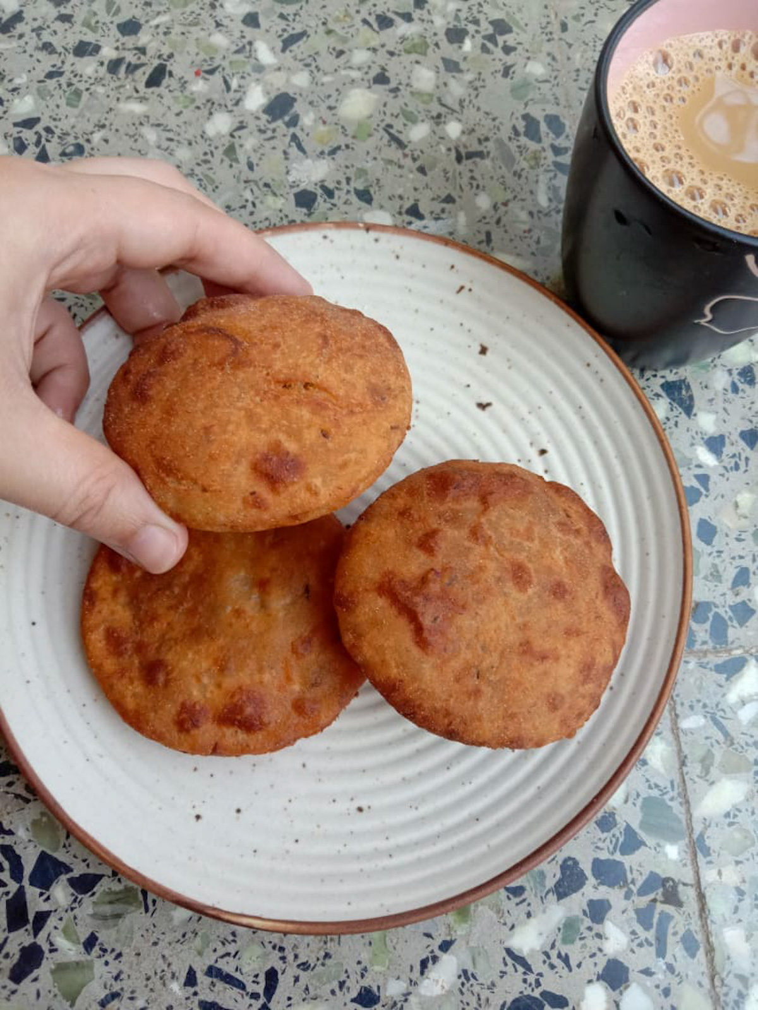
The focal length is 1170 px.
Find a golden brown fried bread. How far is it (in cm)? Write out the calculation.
Location: (261, 410)
Edge pixels: (106, 437), (409, 386)
Apparent size = √((409 − 106)² + (437 − 386)²) = 307 px
True size ≈ 9.3 cm
Depth = focal length × true size / apparent size = 1170 × 9.3 / 307 = 35.4 cm
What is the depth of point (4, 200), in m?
0.351
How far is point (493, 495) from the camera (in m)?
0.388
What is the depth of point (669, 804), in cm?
42.8
